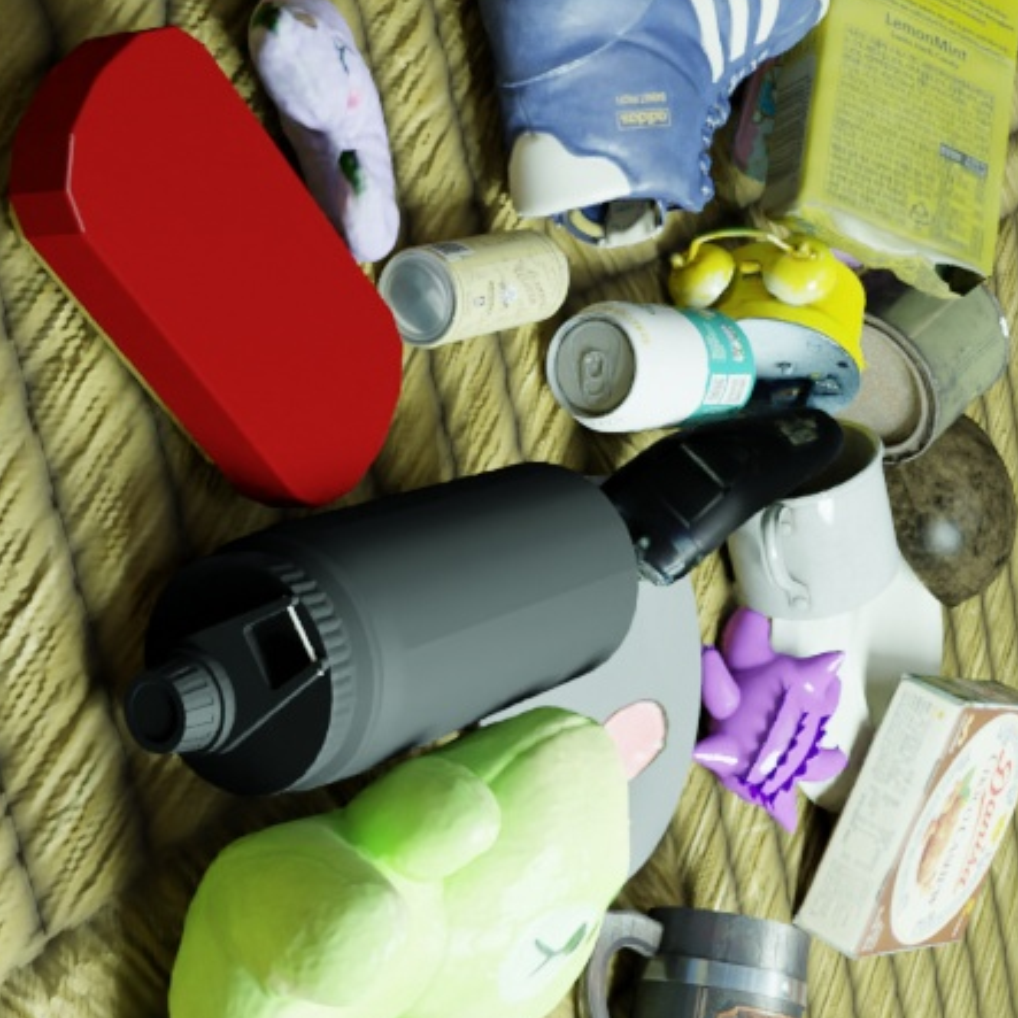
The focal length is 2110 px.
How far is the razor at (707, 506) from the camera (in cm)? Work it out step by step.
Edges: (637, 562), (833, 418)
Real size parallel to the image plane ≈ 10.7 cm
Size in the image = √((833 − 637)² + (562 − 418)²) = 243 px
Depth = focal length × real size ÷ size in the image = 2110 × 10.7 ÷ 243 = 92.9 cm
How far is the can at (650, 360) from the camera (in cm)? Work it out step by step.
Edges: (545, 368), (756, 368)
Real size parallel to the image plane ≈ 9.1 cm
Size in the image = 756 − 545 = 211 px
Depth = focal length × real size ÷ size in the image = 2110 × 9.1 ÷ 211 = 91.0 cm
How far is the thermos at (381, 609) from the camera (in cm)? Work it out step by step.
Edges: (127, 726), (625, 527)
Real size parallel to the image plane ≈ 18.4 cm
Size in the image = √((625 − 127)² + (726 − 527)²) = 536 px
Depth = focal length × real size ÷ size in the image = 2110 × 18.4 ÷ 536 = 72.4 cm
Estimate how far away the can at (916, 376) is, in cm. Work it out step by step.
Edges: (889, 271), (890, 460)
Real size parallel to the image plane ≈ 9.8 cm
Size in the image = √((890 − 889)² + (460 − 271)²) = 189 px
Depth = focal length × real size ÷ size in the image = 2110 × 9.8 ÷ 189 = 109.4 cm
